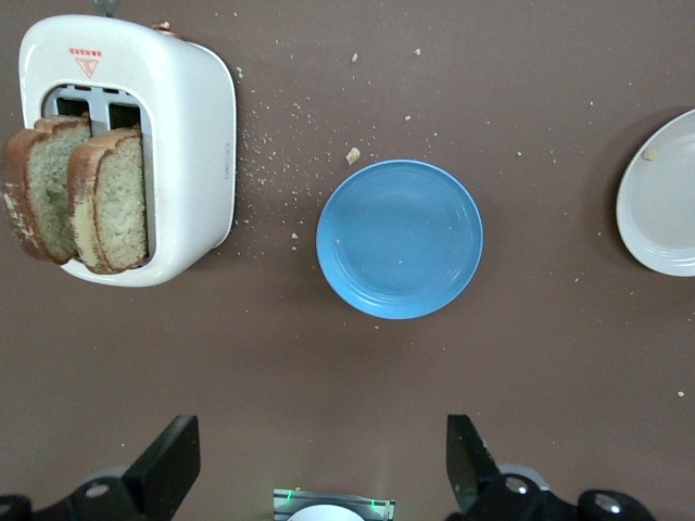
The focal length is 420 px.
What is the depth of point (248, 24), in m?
0.45
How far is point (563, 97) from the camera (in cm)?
46.2
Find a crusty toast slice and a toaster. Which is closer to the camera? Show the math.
Crusty toast slice: pixel (35, 154), depth ~ 28.8 cm
Toaster: pixel (126, 73), depth ~ 31.9 cm
Compare the depths: 28.8 < 31.9
Closer to the camera: crusty toast slice
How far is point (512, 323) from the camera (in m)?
0.56
